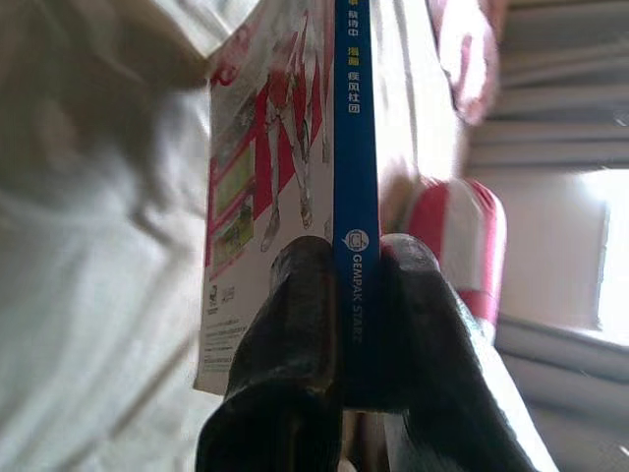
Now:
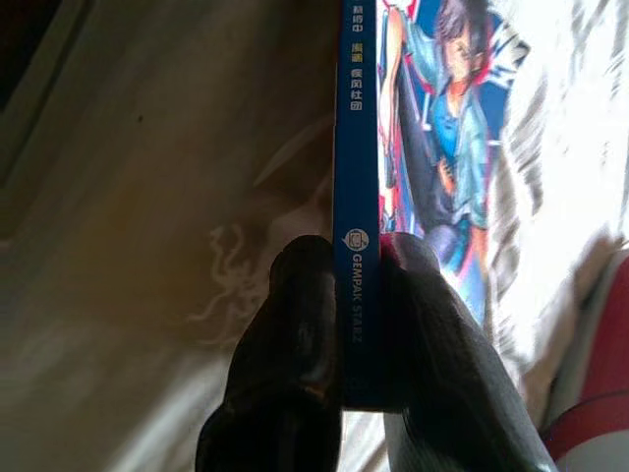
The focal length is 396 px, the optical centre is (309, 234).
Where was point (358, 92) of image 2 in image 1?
moved
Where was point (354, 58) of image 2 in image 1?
moved
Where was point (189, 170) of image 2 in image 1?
out of view
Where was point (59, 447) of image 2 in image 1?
out of view
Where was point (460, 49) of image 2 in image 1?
out of view
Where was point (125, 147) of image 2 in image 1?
out of view
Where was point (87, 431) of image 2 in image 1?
out of view
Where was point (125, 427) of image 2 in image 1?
out of view
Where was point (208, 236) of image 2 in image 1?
out of view
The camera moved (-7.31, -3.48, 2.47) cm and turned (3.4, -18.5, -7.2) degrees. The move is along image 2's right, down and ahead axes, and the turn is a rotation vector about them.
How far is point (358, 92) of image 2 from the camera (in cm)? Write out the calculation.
Same point in image 1: it moved, so can't triangulate
Estimated depth ≈ 10.1 cm
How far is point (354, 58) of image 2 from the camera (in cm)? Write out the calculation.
Same point in image 1: it moved, so can't triangulate
Estimated depth ≈ 10.6 cm
